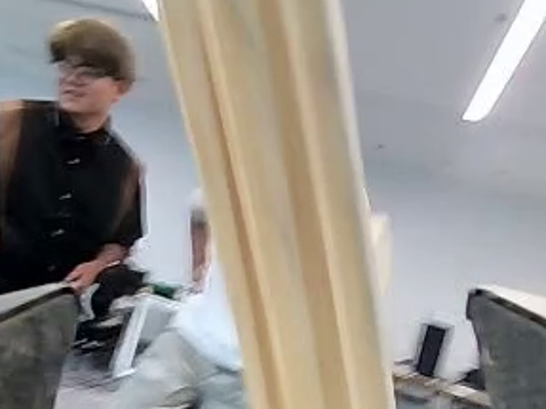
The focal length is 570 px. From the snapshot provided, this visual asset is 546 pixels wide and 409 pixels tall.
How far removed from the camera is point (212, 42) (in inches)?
3.61

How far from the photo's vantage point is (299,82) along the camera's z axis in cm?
9.2

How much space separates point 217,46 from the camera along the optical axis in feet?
0.300

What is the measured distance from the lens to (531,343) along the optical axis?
0.253ft

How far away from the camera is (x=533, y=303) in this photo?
83mm

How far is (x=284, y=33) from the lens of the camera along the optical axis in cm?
9.1
